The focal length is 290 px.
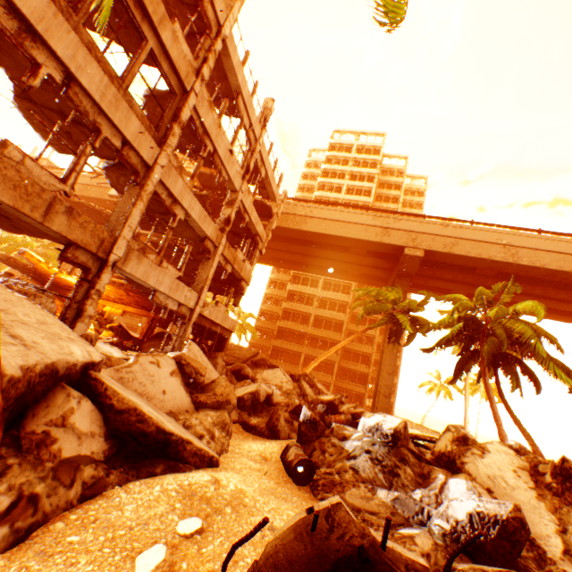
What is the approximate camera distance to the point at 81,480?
3.22 m

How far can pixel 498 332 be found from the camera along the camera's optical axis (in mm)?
17844

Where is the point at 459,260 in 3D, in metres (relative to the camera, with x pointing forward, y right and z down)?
(26.17, 15.91, -2.33)

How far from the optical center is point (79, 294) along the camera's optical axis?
23.2 ft

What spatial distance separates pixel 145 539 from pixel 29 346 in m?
2.47

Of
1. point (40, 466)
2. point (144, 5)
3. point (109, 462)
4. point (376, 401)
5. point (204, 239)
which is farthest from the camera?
point (376, 401)

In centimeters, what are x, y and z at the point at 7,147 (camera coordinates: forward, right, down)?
(516, -502, -249)

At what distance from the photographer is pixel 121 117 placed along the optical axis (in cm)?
711

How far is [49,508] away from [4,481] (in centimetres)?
50

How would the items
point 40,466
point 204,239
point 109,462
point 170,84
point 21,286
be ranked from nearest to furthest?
point 40,466 → point 109,462 → point 21,286 → point 170,84 → point 204,239

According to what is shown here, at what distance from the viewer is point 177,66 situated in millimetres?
8516

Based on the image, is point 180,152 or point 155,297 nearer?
point 155,297

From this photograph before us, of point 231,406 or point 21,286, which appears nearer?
point 21,286

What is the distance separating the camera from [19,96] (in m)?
7.44

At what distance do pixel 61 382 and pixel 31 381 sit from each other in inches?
25.8

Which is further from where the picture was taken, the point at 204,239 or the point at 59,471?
the point at 204,239

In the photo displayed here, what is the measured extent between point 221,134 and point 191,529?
12172 millimetres

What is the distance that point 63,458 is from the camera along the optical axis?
3152 mm

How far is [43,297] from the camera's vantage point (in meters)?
6.20

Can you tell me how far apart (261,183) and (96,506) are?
17.5 meters

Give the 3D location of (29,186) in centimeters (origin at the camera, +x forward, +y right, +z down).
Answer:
(552, -494, -192)

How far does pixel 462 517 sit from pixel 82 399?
240 inches

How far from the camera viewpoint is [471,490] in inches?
216
